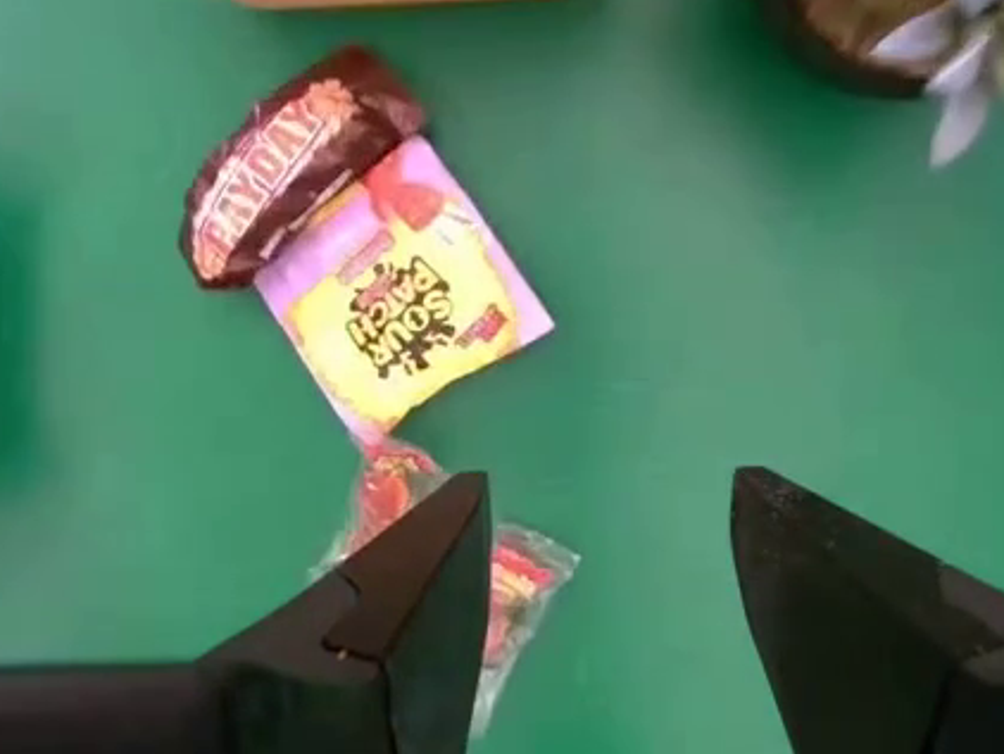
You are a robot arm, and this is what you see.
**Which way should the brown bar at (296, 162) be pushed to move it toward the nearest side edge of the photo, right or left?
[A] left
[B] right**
A

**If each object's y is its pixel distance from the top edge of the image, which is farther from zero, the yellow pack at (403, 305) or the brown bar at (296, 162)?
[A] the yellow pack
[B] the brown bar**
A

